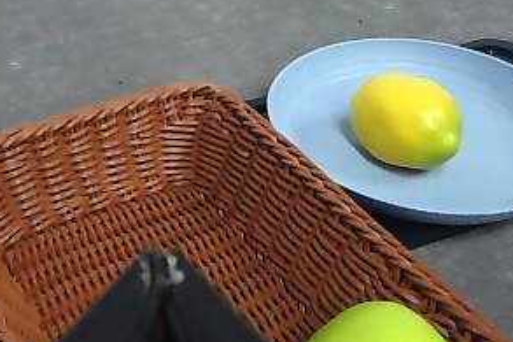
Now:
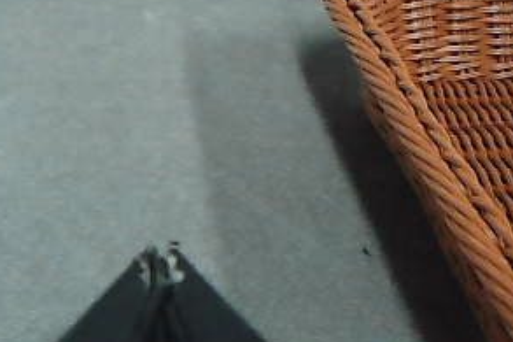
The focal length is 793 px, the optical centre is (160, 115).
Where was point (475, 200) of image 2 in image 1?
out of view
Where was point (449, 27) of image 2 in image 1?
[45, 183]
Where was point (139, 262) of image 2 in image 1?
on the gripper
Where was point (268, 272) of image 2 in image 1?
out of view
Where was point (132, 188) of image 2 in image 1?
out of view
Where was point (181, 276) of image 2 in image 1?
on the gripper
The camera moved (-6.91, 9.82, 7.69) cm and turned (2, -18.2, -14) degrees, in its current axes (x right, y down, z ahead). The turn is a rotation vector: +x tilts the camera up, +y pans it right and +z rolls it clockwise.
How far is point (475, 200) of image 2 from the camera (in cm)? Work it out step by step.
Same point in image 1: out of view, so can't triangulate
Depth ~ 23.0 cm
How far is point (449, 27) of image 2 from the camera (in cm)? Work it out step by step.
Same point in image 1: (45, 183)
Lens distortion: small
Without the rotation = (45, 183) rotated by (-2, 18.2, 14) degrees = (280, 212)
Parallax in y = 212 - 27 = 185 px
Pixels from centre = 212 - 115 = 97 px
Depth = (focal length * move down - pixels from centre * move ahead) / parallax = (793 * 9.82 - 97 * 7.69) / 185 = (7787.26 - 745.93) / 185 = 7041.33 / 185 = 38.1 cm
